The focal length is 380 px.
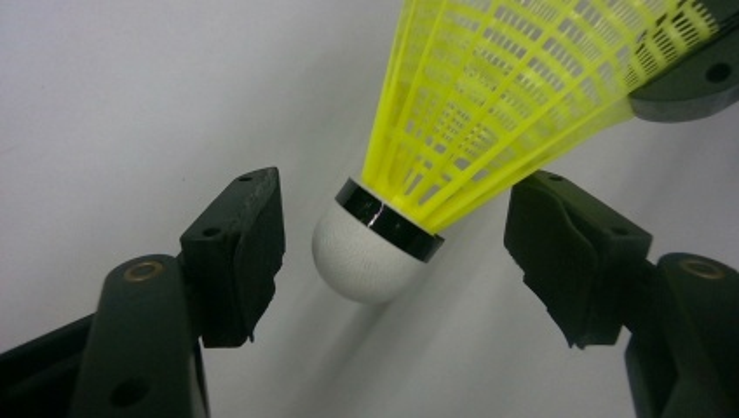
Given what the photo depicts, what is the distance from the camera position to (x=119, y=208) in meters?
0.142

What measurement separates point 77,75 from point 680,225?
0.254 m

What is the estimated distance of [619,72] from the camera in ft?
0.217

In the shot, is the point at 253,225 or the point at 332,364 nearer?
the point at 253,225

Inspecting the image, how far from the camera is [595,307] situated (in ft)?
0.249

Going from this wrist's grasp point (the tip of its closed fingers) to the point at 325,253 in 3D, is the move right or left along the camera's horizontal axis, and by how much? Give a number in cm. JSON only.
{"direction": "left", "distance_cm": 2.0}

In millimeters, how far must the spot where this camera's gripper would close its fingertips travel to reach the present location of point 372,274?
35

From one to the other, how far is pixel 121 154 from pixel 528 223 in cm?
14.7

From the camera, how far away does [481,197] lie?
0.260 ft

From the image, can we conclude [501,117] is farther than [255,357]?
No

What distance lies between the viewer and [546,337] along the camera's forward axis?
0.148 metres

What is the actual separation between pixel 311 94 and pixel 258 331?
9.4 centimetres

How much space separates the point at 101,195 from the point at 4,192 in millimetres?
34

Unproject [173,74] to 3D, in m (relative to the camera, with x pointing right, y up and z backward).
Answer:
(-0.078, 0.054, -0.150)

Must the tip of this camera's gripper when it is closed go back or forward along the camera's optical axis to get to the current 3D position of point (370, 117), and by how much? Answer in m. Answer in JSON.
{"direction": "forward", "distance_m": 0.043}

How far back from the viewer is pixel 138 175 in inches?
5.67

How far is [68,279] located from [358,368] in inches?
4.36

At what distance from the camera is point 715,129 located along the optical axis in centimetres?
16.7

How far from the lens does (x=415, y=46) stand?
0.075 metres

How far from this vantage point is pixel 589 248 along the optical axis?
75 mm

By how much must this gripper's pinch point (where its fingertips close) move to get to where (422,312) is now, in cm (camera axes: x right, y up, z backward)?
(1.0, -3.8, -3.4)

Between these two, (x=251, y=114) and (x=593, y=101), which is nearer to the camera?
(x=593, y=101)

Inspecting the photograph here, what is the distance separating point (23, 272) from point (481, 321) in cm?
17.0

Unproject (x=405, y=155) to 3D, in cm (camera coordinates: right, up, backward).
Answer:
(0.7, 1.1, -7.9)

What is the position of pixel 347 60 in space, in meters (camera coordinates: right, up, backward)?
(-0.009, 0.062, -0.157)
